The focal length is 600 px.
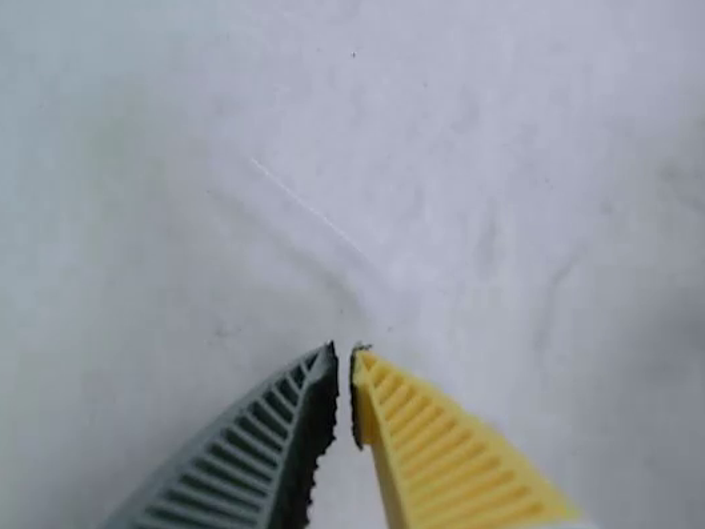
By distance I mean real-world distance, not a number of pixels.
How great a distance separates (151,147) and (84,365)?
7.3 centimetres

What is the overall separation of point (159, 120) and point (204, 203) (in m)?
0.034

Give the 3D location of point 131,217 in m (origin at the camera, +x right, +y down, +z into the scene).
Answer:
(-0.071, -0.015, 0.199)

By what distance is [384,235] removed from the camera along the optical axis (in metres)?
0.190

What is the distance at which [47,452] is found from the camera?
184 mm

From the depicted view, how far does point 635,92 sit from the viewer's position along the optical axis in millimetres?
190

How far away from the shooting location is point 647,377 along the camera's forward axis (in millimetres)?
168

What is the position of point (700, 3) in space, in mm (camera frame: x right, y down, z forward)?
(119, -89, 199)

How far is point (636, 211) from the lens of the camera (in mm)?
181

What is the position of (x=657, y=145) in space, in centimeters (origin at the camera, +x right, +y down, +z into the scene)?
(9.6, -3.7, 18.5)

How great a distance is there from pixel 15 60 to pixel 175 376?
0.439ft

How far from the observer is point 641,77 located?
191mm

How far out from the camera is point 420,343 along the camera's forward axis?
0.179 meters

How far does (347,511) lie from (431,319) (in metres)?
0.058

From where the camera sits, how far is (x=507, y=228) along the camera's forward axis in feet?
0.608

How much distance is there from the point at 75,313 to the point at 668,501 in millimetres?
182

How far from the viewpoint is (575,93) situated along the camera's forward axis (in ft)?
0.633

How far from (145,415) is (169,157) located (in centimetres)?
8.2
